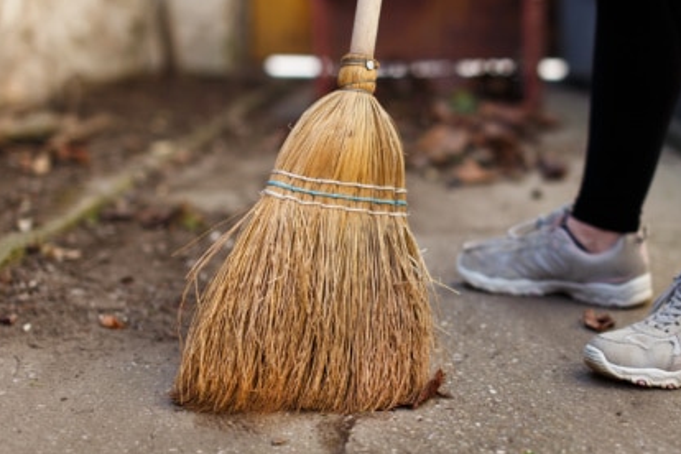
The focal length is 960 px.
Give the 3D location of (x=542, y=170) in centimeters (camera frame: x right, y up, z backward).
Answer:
(71, 20, -337)

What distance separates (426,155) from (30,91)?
1679mm

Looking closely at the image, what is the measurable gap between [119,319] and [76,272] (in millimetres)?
354

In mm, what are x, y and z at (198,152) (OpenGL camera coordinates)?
(-569, 300, -3857)

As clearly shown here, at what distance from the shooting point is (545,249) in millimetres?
2069

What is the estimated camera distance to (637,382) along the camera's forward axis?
1590 mm

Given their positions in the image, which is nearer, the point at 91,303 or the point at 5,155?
the point at 91,303

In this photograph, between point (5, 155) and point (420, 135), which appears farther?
point (420, 135)

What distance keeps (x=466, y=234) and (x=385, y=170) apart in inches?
44.0

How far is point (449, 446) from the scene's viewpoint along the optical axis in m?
1.43

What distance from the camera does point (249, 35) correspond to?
5.91 m

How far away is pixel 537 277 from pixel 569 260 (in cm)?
9

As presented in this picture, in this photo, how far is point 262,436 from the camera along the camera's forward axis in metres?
1.48

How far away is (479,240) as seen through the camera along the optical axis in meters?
2.38

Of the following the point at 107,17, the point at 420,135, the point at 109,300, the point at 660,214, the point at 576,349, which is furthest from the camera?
the point at 107,17

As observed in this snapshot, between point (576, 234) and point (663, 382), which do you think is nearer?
point (663, 382)

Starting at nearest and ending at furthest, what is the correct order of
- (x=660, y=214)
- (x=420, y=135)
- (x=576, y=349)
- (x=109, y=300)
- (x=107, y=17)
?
(x=576, y=349)
(x=109, y=300)
(x=660, y=214)
(x=420, y=135)
(x=107, y=17)

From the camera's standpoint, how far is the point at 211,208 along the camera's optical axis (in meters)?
2.95

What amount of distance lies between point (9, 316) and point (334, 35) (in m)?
2.74

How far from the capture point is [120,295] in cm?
217

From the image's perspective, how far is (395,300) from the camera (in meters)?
1.55

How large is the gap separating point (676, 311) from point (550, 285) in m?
0.47

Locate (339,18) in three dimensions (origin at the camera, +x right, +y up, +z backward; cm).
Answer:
(0, 97, -445)
